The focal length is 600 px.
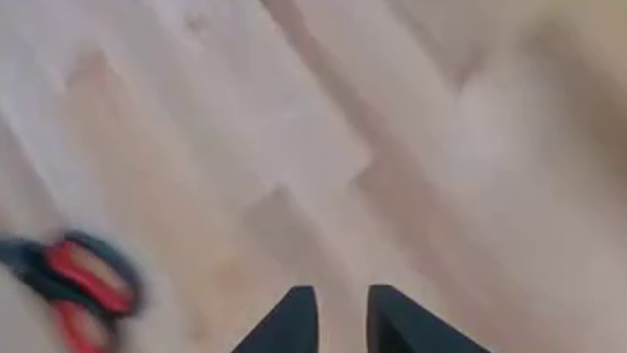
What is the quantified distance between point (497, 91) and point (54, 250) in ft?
0.859

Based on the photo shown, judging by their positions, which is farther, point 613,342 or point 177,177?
point 177,177

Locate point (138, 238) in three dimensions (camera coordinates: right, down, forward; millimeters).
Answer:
(-95, 34, 322)

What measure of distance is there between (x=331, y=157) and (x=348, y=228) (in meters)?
0.032

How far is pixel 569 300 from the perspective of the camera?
223 millimetres

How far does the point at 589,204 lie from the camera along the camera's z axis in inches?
8.55

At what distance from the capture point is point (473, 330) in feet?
0.790

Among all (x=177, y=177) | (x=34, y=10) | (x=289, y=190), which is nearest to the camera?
(x=289, y=190)

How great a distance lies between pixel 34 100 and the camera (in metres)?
0.350

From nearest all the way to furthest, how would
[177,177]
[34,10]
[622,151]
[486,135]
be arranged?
[622,151] → [486,135] → [177,177] → [34,10]

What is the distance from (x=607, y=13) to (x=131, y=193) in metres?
0.237

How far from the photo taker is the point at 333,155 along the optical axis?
263 mm

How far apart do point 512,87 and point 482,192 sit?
0.133 feet

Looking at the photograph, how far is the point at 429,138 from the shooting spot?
24.2 cm

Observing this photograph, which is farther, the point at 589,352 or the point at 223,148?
the point at 223,148

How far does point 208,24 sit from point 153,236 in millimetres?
113

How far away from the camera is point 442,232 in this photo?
0.798 ft

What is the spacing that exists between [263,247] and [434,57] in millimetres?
117

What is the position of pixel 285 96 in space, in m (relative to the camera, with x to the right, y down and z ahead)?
(-0.013, -0.035, 0.271)

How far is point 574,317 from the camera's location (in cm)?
22.2

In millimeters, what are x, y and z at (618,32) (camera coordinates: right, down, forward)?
(103, -49, 208)

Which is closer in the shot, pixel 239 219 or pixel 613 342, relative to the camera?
pixel 613 342

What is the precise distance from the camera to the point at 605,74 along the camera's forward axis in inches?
8.31
